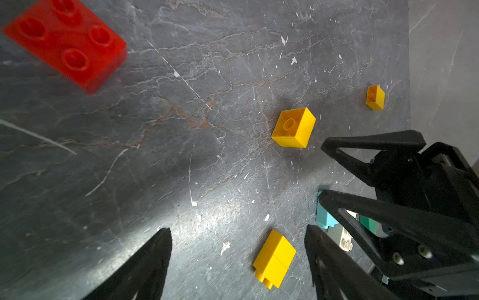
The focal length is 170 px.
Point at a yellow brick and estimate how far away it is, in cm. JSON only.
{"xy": [275, 259], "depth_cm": 16.3}
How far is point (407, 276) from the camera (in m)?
0.118
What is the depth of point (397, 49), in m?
0.401
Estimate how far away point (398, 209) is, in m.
0.107
